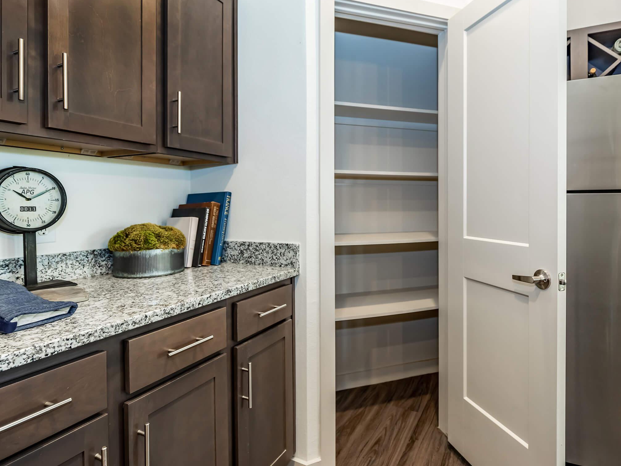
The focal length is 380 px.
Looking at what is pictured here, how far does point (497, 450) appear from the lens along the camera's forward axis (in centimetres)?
156

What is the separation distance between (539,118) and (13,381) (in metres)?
1.62

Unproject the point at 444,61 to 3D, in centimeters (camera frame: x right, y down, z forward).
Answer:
(66, -85, 189)

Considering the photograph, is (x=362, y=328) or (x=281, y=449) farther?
(x=362, y=328)

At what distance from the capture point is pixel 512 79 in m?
1.44

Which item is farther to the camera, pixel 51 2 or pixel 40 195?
pixel 40 195

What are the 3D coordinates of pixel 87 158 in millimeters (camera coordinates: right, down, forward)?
(-888, -296, 1481)

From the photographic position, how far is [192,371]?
108cm

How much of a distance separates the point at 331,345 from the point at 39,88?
54.6 inches

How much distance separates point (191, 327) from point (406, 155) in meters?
1.92

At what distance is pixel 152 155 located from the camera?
59.2 inches

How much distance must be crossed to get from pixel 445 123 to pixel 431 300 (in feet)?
3.42

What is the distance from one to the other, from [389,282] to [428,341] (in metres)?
0.55

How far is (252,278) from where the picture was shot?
138cm

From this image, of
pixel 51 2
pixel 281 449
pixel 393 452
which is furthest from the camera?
pixel 393 452

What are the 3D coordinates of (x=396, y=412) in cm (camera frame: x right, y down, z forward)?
(49, 104, 221)

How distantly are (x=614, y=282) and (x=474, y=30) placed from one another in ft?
3.92

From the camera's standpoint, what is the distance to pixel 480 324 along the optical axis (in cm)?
166

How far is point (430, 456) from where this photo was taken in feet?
5.96

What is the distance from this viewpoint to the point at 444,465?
5.76 ft

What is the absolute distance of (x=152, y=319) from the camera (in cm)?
93

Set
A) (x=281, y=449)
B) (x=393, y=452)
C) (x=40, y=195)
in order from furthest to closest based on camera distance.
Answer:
1. (x=393, y=452)
2. (x=281, y=449)
3. (x=40, y=195)

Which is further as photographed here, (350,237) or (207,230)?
(350,237)
